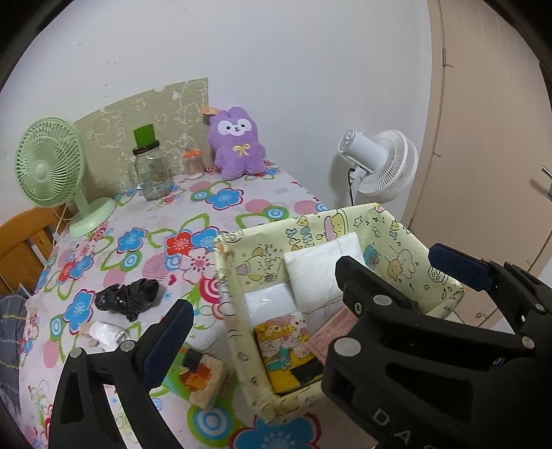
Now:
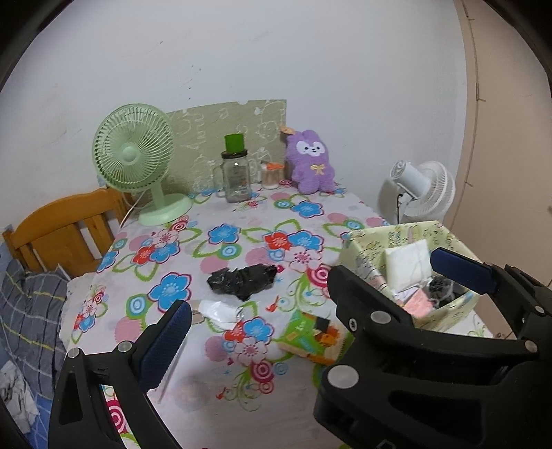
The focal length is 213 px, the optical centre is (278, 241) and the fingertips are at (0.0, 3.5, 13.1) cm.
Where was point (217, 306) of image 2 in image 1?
[104, 329]
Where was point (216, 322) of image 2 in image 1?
[106, 346]
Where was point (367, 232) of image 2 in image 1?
[246, 234]
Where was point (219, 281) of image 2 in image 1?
[100, 302]
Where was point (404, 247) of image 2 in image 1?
[317, 248]
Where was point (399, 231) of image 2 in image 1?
[306, 226]
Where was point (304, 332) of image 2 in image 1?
[172, 368]
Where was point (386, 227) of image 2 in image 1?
[283, 221]
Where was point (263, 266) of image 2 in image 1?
[144, 281]
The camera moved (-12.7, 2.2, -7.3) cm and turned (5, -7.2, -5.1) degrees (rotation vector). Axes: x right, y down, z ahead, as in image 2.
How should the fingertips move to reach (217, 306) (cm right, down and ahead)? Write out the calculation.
Same point in image 1: (104, 329)
Lens distortion: too large to triangulate
Depth by eye ≈ 27.6 cm
Right of the camera ≈ -8.3 cm
Down from the camera ≈ 9.0 cm
From the fingertips = (right, down, depth) − fingertips = (-8.3, 9.0, 27.6) − (0.0, 3.5, 13.1) = (-8.3, 5.5, 14.5) cm
If I closed now, would that point be between the fingertips? no
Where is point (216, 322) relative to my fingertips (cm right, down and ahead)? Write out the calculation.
Same point in image 1: (106, 346)
Lens distortion: too large to triangulate
Depth by eye ≈ 26.6 cm
Right of the camera ≈ -8.4 cm
Down from the camera ≈ 11.0 cm
From the fingertips = (right, down, depth) − fingertips = (-8.4, 11.0, 26.6) − (0.0, 3.5, 13.1) = (-8.4, 7.5, 13.5) cm
If I closed now, would that point be between the fingertips? no
